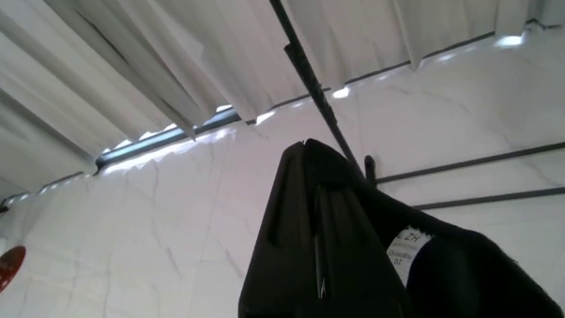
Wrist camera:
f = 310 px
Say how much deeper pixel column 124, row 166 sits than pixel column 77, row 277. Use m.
Around 0.46 meters, I think.

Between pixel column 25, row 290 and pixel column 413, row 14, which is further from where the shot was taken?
Pixel column 25, row 290 is more distant.

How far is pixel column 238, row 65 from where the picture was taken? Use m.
1.62 meters or so.

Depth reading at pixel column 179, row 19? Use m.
About 1.36 meters.

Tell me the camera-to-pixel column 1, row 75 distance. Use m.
Looks like 1.79 meters.

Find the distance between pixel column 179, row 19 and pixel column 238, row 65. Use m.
Roughly 0.37 meters in a straight line.

